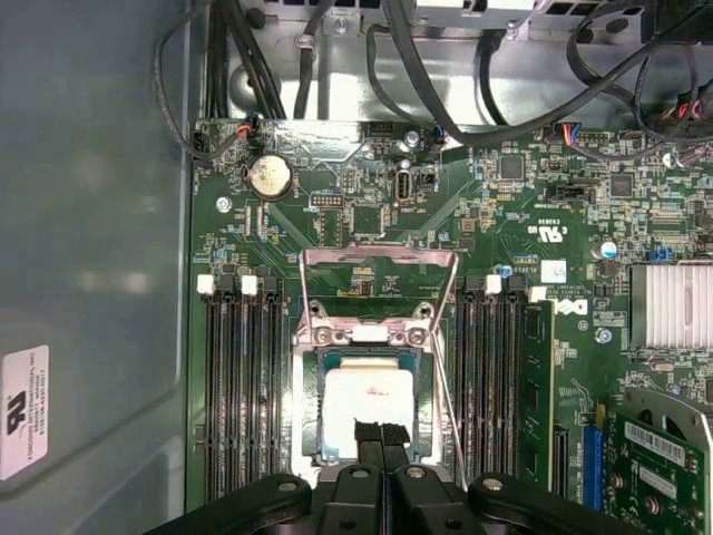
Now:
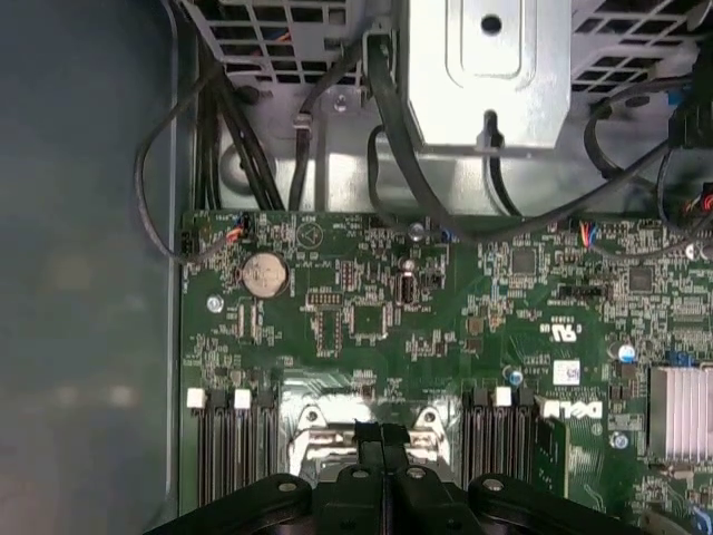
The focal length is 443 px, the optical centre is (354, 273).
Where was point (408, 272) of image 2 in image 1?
[404, 169]
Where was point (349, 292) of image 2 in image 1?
[349, 194]
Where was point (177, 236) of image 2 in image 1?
[190, 136]
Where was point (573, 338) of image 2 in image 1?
[559, 239]
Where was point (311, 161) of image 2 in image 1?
[314, 80]
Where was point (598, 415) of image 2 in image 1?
[584, 312]
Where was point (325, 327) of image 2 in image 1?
[327, 226]
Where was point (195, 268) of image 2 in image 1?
[205, 171]
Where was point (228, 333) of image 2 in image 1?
[236, 232]
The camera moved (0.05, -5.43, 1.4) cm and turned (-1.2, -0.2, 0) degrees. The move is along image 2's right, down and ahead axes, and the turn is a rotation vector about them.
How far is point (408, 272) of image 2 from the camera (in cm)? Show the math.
In image 1: (404, 169)
Lens distortion: small
Without the rotation = (404, 169) rotated by (1.2, 0.2, 0) degrees = (406, 159)
Parallax in y = 159 - 272 = -113 px
Pixels from centre = 159 - 273 = -114 px
Depth = (focal length * move down - pixels from centre * move ahead) / parallax = (443 * (-5.43) - (-114) * 1.4) / (-113) = (-2405.49 - (-159.6)) / (-113) = -2245.89 / (-113) = 19.9 cm
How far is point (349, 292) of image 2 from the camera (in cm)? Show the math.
In image 1: (349, 194)
Lens distortion: small
Without the rotation = (349, 194) rotated by (1.2, 0.2, 0) degrees = (351, 184)
Parallax in y = 184 - 292 = -108 px
Pixels from centre = 184 - 273 = -89 px
Depth = (focal length * move down - pixels from centre * move ahead) / parallax = (443 * (-5.43) - (-89) * 1.4) / (-108) = (-2405.49 - (-124.6)) / (-108) = -2280.89 / (-108) = 21.1 cm
